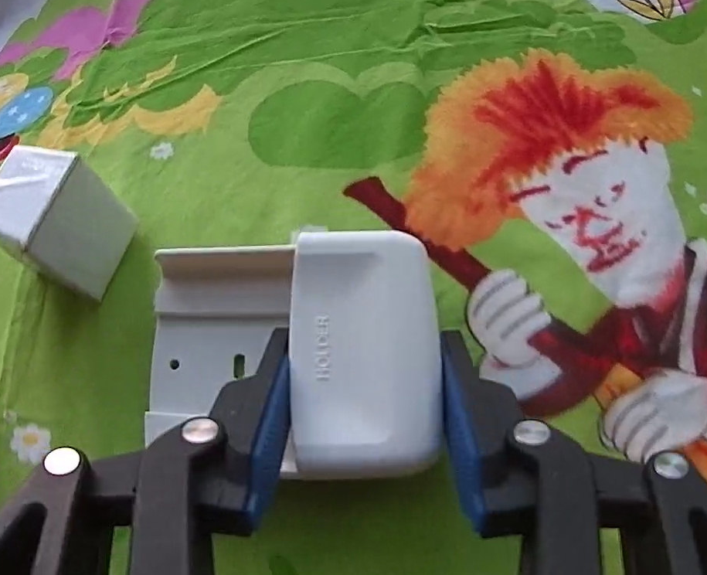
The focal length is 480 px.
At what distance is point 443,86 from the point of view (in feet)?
0.56

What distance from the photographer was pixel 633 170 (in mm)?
146

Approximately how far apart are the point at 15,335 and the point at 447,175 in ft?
0.56

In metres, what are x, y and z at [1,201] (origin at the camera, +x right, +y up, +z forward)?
(-0.115, 0.023, 0.122)

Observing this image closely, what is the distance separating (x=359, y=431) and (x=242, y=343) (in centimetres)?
4.9

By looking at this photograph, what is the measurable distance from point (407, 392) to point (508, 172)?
90 mm

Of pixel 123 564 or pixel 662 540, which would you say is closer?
pixel 662 540

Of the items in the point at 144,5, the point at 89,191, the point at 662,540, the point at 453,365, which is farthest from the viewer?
the point at 144,5

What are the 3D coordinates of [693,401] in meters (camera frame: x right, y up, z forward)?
(0.100, -0.038, 0.113)

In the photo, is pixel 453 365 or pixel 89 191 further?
pixel 89 191

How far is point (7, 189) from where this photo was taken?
0.12 metres

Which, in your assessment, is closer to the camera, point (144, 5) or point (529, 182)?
point (529, 182)

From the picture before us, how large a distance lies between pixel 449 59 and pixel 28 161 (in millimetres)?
166

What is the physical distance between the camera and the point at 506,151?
0.16 meters

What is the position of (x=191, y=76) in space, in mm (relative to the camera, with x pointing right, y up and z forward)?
(-76, 94, 193)

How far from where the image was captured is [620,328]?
12.6 cm

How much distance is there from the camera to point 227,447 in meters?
0.08

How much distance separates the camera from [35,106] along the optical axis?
208mm

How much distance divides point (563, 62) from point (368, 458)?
17.2cm

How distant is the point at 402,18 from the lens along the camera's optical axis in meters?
0.19

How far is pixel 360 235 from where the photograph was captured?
11.9 cm

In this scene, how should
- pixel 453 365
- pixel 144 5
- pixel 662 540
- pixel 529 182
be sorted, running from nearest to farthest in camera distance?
pixel 662 540
pixel 453 365
pixel 529 182
pixel 144 5

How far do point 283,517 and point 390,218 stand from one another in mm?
97
